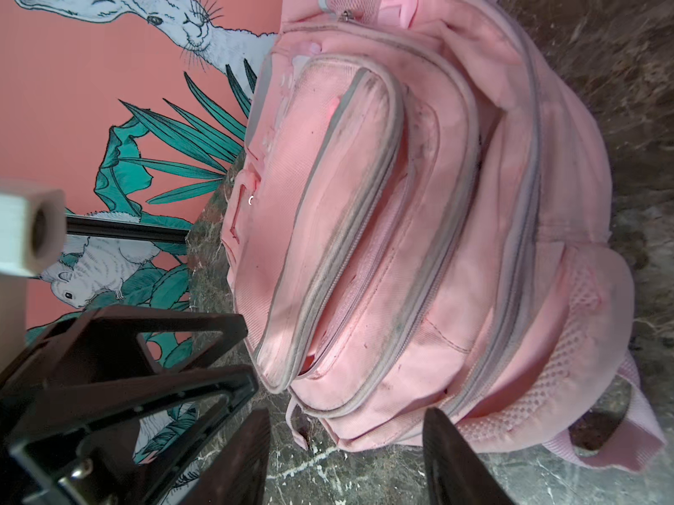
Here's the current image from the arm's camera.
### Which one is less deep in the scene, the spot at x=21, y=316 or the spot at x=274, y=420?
the spot at x=21, y=316

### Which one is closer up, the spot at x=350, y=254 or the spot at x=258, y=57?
the spot at x=350, y=254

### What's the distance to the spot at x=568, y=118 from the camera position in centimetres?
around 14 centimeters

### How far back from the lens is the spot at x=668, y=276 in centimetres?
around 14 centimeters

